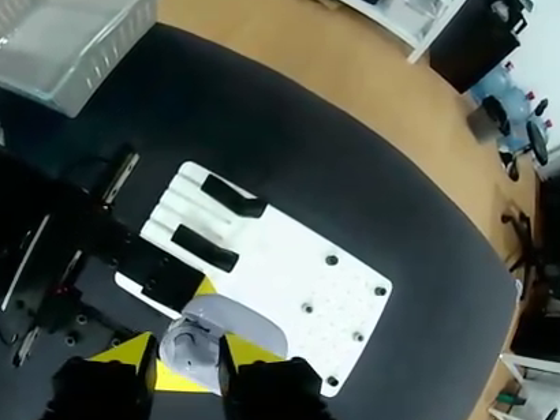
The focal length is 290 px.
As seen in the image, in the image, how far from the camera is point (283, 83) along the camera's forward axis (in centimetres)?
37.6

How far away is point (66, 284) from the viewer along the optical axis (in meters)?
0.107

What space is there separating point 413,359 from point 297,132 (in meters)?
0.350

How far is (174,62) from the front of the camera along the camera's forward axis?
13.50 inches

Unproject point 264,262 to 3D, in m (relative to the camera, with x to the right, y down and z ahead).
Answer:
(-0.016, 0.056, 0.309)

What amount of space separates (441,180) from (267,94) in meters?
1.425

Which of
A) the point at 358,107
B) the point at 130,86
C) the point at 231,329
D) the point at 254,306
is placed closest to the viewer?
the point at 231,329

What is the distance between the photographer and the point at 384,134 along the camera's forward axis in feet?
4.564

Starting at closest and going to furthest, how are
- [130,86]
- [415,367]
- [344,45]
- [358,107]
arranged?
1. [130,86]
2. [415,367]
3. [358,107]
4. [344,45]

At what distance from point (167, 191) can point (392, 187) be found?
29.5cm

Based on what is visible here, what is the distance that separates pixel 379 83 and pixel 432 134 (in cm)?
41.5

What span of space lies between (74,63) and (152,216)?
202 millimetres

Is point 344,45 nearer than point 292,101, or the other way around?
point 292,101

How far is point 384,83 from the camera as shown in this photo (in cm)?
148.3

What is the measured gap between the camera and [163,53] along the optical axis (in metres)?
0.342

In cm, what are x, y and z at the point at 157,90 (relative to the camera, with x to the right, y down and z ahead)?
(-14.8, -15.9, 32.7)

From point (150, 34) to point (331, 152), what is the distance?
311 mm

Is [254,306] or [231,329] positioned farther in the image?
[254,306]

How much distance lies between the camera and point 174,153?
315 mm

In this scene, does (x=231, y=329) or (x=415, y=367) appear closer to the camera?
(x=231, y=329)

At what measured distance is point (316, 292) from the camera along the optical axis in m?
0.318

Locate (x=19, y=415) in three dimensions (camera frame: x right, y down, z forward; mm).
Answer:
(-314, 272, 184)

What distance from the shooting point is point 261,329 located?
112 millimetres
